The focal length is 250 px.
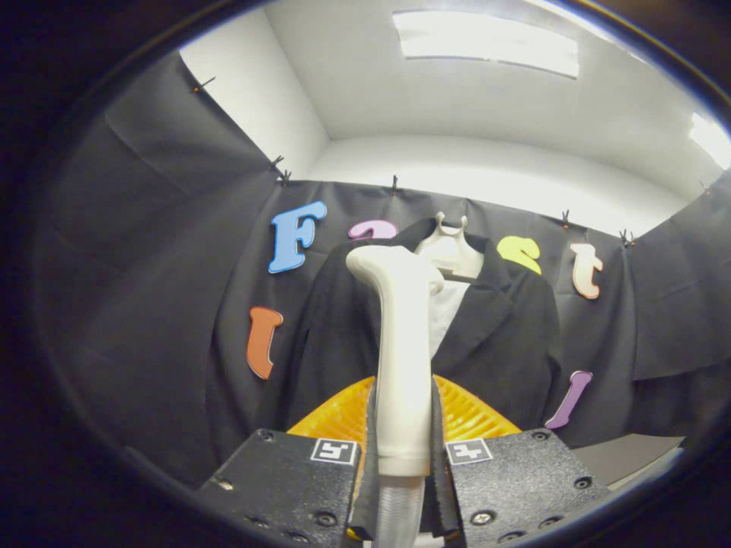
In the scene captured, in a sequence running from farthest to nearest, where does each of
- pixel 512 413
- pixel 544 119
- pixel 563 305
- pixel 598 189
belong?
pixel 544 119, pixel 598 189, pixel 563 305, pixel 512 413

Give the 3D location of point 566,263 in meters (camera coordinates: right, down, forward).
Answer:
(0.783, -0.051, 0.726)

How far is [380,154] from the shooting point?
5.347 feet

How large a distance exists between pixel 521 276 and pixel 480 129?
5.875ft

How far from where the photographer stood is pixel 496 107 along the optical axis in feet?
3.826

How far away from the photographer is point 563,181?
3.358ft

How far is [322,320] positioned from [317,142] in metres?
2.080

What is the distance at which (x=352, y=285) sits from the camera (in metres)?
0.342

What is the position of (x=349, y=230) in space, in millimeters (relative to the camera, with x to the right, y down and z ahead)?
(-65, -196, 952)

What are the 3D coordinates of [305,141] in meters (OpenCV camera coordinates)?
(-0.545, -1.233, 1.688)

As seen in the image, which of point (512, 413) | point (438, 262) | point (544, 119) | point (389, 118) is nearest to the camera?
point (512, 413)

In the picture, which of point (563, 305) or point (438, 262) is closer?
point (438, 262)

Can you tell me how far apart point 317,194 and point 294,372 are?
3.008ft

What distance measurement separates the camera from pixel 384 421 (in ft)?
0.307

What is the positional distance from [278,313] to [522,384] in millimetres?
749

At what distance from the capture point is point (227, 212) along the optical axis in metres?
0.760

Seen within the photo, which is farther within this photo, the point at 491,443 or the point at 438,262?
the point at 438,262

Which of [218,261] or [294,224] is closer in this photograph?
[218,261]

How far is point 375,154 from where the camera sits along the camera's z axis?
1638 millimetres

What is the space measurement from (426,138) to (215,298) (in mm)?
1848

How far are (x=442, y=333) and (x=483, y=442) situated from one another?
236mm

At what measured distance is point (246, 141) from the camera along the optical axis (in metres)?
0.741

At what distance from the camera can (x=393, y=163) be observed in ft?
5.003
